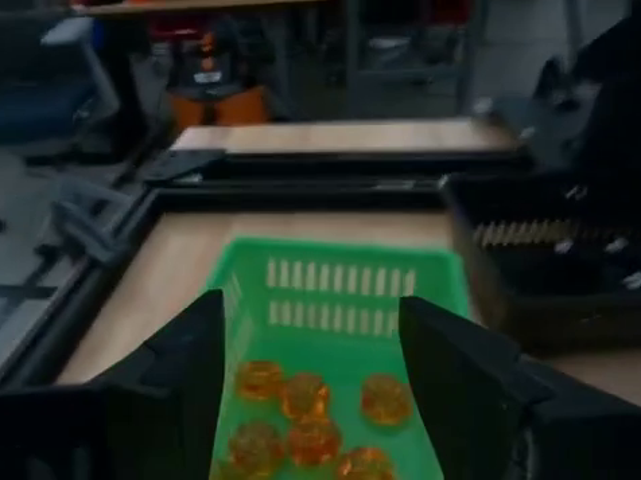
From the camera's view, relative to the orange trinkets at pixel [302, 397], the black bin at pixel [591, 252] is on the right.
compared to the green bin at pixel [329, 278], the black bin at pixel [591, 252] is more to the right in this shot.
the on-screen vertical direction for getting the green bin at pixel [329, 278] to the orange trinkets at pixel [302, 397] is down
